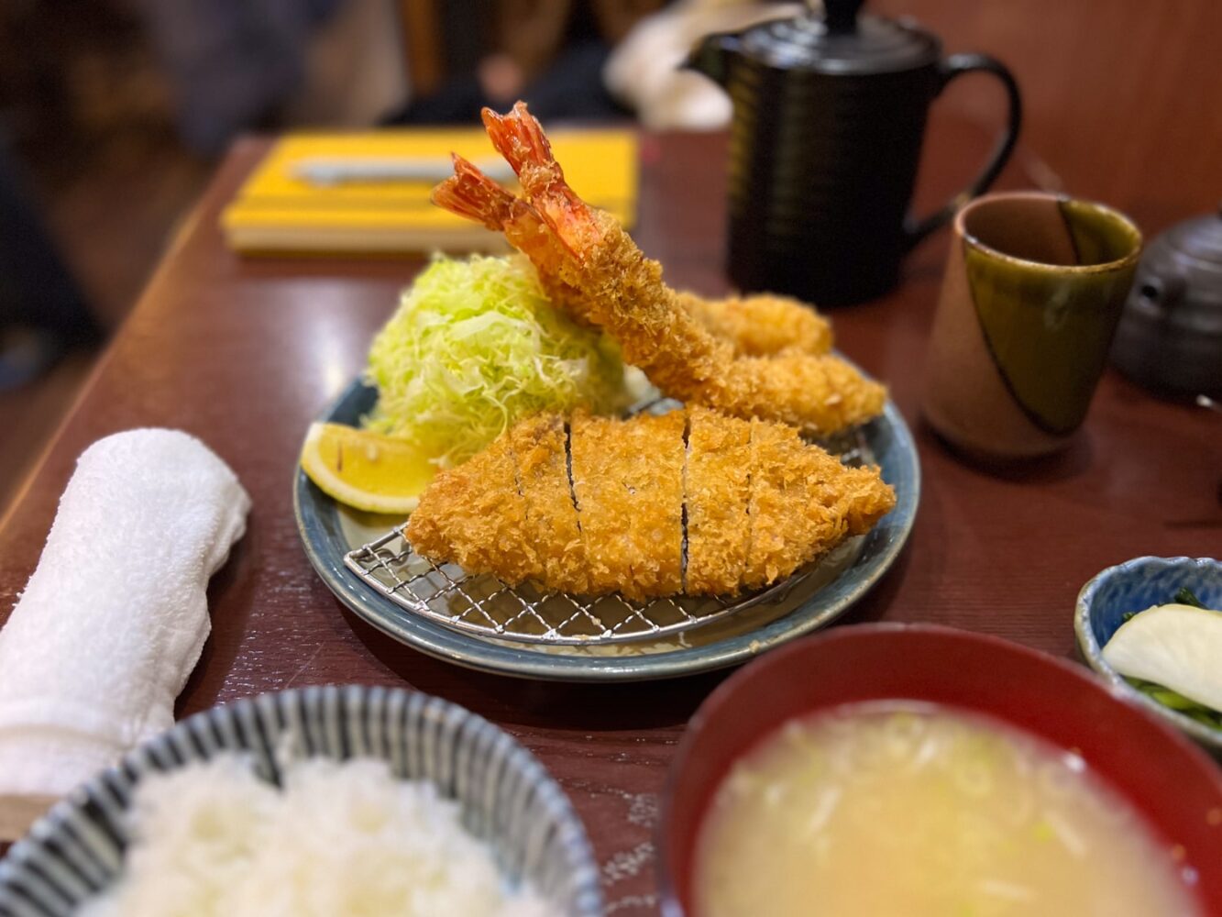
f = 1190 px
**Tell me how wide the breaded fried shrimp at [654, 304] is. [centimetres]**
Approximately 3.3 centimetres

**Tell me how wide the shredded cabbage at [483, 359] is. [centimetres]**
Approximately 9.8 centimetres

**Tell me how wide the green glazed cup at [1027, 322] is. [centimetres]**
Approximately 6.8 centimetres

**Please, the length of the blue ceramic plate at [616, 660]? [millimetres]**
Approximately 190 millimetres

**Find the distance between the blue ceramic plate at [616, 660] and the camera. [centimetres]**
Approximately 38.1 centimetres

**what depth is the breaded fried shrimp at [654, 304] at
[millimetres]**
Approximately 449 millimetres

